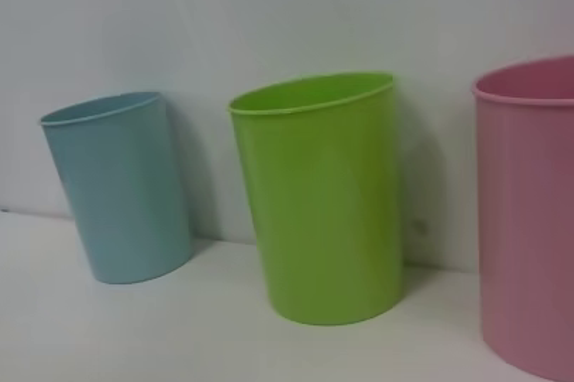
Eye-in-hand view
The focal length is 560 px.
Q: What is the true length of the light blue bin at (119, 173), not its size in pixels (millimetres)?
A: roughly 254 mm
Q: Planning a pinch grasp on the lime green bin at (319, 176): how wide is it (millimetres)?
A: roughly 136 mm
Q: What length does the lime green bin at (319, 176) have (millimetres)?
A: roughly 250 mm
Q: which is nearer, the light blue bin at (119, 173) or the lime green bin at (319, 176)
A: the lime green bin
